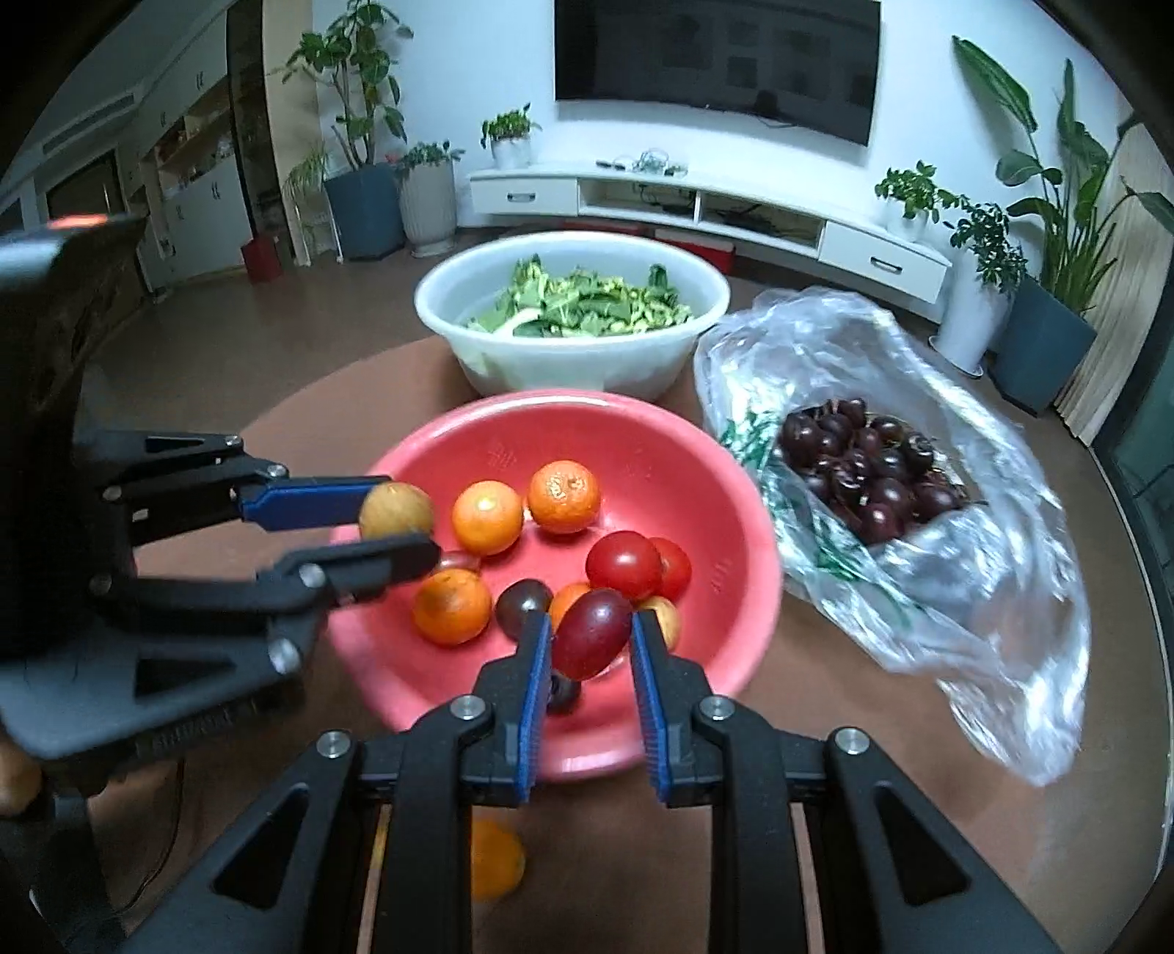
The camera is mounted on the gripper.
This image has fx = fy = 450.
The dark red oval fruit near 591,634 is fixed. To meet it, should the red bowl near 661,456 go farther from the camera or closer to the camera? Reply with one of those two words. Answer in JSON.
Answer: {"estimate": "closer"}
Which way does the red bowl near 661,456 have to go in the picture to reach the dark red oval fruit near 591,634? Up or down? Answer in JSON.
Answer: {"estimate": "down"}
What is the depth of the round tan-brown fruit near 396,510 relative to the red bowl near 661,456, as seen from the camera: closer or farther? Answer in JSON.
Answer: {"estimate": "closer"}
